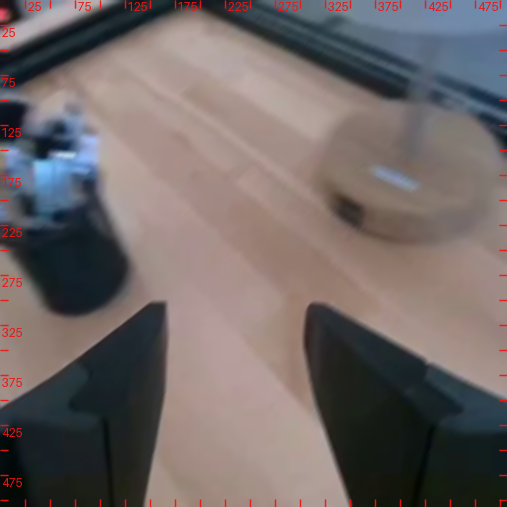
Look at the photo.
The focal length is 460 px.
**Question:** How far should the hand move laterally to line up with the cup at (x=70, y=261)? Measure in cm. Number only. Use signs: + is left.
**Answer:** +9.9

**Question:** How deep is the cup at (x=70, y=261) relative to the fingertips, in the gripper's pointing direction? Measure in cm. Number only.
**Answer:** 19.9

